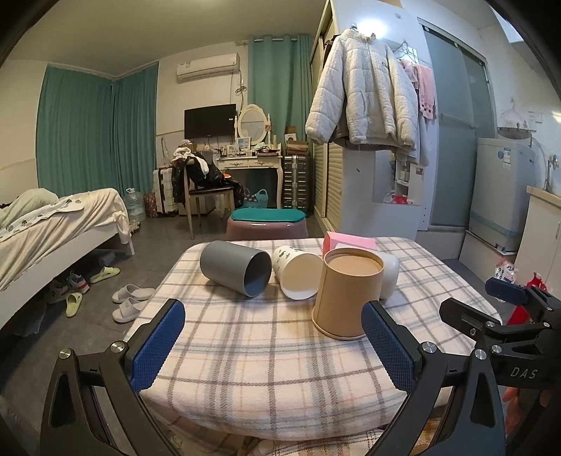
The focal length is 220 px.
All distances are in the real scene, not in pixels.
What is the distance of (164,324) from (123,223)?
172.3 cm

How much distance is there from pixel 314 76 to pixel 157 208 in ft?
8.722

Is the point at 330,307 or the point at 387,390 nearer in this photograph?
the point at 387,390

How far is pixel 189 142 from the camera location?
2.384 metres

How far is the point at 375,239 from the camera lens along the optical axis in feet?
1.686

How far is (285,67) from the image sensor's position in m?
2.164

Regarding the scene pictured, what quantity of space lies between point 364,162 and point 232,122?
1.998 metres

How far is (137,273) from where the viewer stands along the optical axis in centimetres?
131.9

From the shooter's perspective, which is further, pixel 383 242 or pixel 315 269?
pixel 383 242

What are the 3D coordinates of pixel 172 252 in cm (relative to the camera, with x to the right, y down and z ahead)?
(-83.2, 9.6, 167.1)

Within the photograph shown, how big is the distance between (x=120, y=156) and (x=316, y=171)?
3.139 metres

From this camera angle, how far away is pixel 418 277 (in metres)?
0.337

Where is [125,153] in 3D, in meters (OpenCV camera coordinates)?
(-2.419, -1.431, 2.750)

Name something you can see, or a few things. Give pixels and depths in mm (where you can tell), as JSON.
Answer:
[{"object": "teal cushion", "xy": [268, 215], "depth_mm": 892}, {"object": "bed", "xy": [53, 224]}, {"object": "pink box", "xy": [349, 242]}, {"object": "plaid-covered table", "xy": [267, 351], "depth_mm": 221}, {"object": "tan paper cup", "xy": [349, 295], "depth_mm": 212}, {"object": "grey cup", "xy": [235, 272], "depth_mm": 294}]

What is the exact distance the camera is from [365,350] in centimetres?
20.9

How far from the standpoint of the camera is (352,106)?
861 millimetres

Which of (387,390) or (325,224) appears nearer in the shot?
(387,390)

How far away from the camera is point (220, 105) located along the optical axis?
237.8cm
